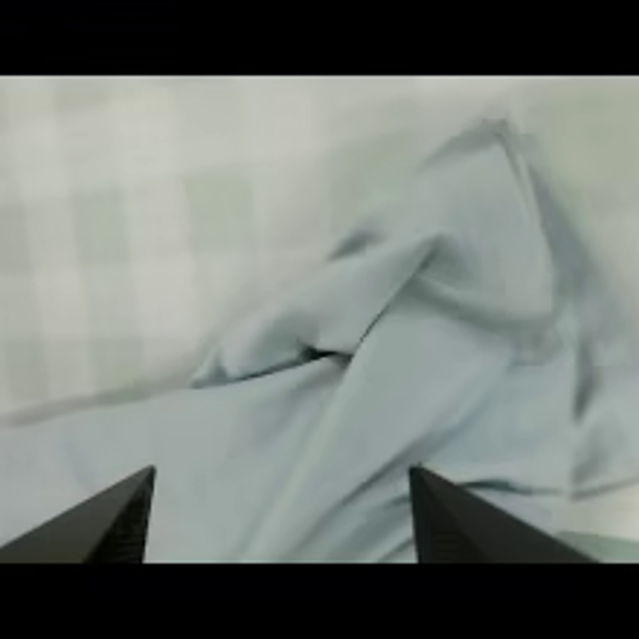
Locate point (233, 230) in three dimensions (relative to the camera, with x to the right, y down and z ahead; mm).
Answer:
(-41, -43, 322)

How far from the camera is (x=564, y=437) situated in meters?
0.265

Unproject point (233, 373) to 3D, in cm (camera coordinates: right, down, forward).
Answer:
(-4.3, 2.7, 33.4)

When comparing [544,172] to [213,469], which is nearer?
[544,172]

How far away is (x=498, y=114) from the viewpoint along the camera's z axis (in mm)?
259

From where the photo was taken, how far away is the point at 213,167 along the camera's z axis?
0.320 m

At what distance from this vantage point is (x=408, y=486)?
0.992 feet

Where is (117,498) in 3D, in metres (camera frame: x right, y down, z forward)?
(-0.050, 0.045, 0.162)

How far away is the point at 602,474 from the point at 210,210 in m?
0.208

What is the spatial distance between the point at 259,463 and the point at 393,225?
140 millimetres

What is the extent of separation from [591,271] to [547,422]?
2.40 inches

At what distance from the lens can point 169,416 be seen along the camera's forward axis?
0.359m

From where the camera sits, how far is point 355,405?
30.5cm

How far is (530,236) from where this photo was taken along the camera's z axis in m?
0.260

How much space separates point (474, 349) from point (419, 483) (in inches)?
4.17

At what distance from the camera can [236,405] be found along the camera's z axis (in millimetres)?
336

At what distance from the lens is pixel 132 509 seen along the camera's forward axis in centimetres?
16.5

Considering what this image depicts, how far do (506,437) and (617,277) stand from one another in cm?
7.6

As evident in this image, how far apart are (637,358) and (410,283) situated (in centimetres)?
9.0
